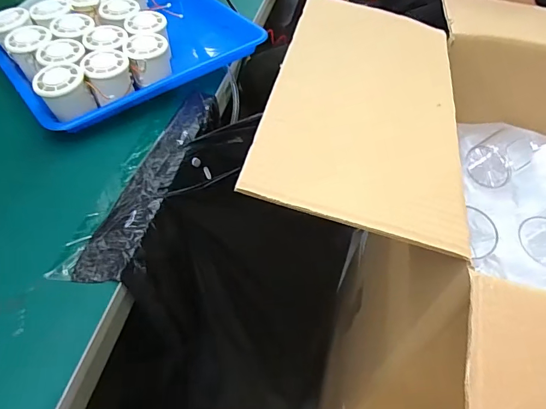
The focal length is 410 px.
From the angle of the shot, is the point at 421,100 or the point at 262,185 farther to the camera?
the point at 421,100

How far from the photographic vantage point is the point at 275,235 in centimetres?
64.1

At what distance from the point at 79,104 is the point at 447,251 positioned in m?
0.464

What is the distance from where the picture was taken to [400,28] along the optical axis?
0.491 meters

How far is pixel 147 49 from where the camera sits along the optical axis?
525mm

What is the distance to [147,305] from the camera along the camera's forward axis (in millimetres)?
416

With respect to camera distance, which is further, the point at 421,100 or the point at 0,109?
the point at 0,109

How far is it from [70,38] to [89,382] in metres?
0.435

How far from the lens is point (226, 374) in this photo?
0.559 metres

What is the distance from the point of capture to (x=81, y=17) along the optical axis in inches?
22.76

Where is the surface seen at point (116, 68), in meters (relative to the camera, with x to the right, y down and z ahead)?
(-0.196, -0.171, 0.507)

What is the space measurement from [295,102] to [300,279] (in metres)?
0.389

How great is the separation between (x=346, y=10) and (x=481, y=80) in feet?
0.643

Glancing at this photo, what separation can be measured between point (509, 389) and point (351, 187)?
0.548 feet

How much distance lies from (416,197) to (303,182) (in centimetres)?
9.1

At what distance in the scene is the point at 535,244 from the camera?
1.438 ft

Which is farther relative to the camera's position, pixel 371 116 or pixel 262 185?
pixel 371 116

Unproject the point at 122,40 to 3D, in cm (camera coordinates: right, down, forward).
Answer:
(-20.3, -22.0, 54.4)

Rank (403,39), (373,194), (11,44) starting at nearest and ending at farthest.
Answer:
(373,194)
(403,39)
(11,44)

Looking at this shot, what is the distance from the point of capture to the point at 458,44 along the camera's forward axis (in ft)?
1.660

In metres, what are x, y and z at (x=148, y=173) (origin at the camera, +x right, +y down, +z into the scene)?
(-0.145, -0.037, 0.473)

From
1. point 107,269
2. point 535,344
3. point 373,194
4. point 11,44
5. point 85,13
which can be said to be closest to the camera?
point 535,344

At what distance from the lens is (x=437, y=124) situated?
15.13 inches
